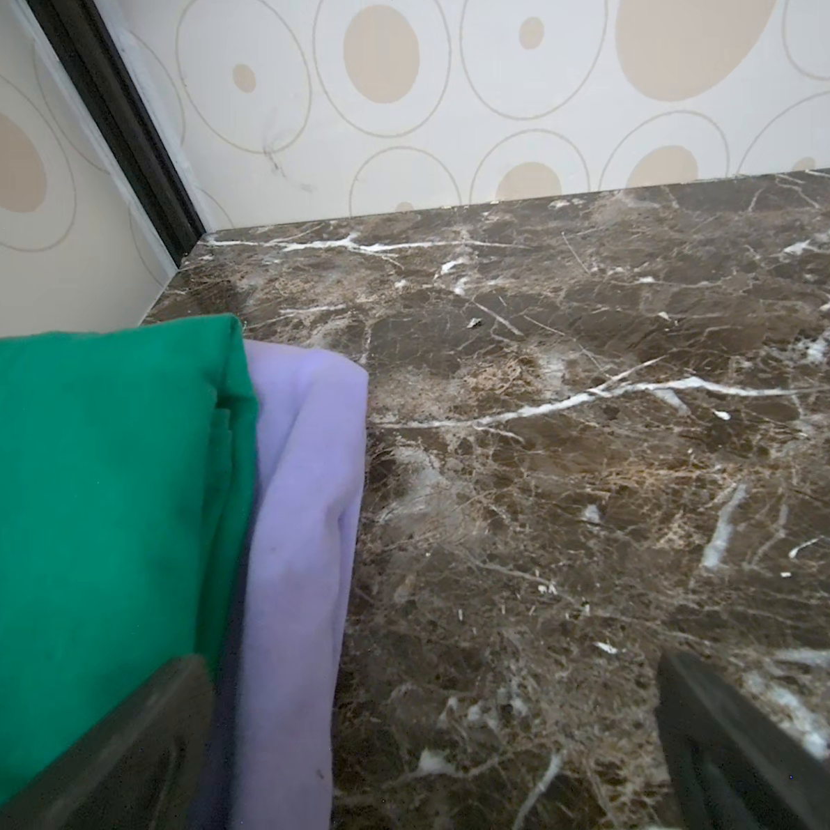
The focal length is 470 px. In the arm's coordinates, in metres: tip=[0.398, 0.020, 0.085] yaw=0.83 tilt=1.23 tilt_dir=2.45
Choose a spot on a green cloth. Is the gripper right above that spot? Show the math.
Green cloth: at (9, 491)
Spot straight below the gripper: (459, 752)
Offset right in the picture: about -0.124 m
Offset up in the picture: about 0.051 m
Picture right, in the arm's axes = (cos(yaw), sin(yaw)) = (cos(0.83), sin(0.83)) = (0.675, 0.738)
Picture up, in the arm's axes = (-sin(yaw), cos(yaw)) = (-0.738, 0.675)
Move = offset right * picture right + offset up * picture up = -0.124 * (0.675, 0.738) + 0.051 * (-0.738, 0.675) = (-0.121, -0.057) m
New position = tip + move = (0.398, 0.020) + (-0.121, -0.057) = (0.277, -0.037) m
Length of the move = sqrt((-0.121)^2 + (-0.057)^2) = 0.134 m
Lined up (within 0.02 m)? 0.134 >= 0.02, so no
